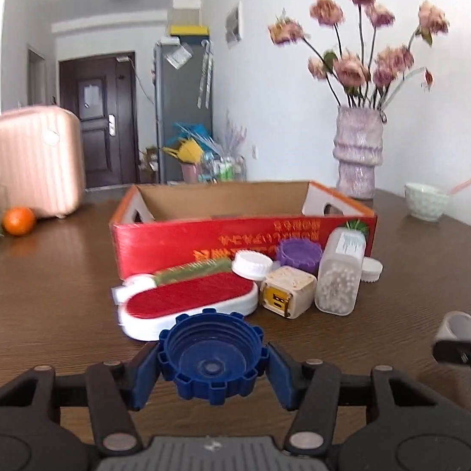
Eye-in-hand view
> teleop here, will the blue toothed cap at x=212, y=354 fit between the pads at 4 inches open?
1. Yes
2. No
1
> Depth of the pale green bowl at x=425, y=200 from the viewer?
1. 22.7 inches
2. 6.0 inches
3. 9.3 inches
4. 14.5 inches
1
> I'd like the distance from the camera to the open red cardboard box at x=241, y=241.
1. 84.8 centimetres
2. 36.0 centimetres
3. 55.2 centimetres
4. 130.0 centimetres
2
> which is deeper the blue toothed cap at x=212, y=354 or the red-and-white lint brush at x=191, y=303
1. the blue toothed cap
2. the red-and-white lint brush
2
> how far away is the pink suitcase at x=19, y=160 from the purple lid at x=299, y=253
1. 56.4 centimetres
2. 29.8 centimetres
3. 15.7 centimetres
1
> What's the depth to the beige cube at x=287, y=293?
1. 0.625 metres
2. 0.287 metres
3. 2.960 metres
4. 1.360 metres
2
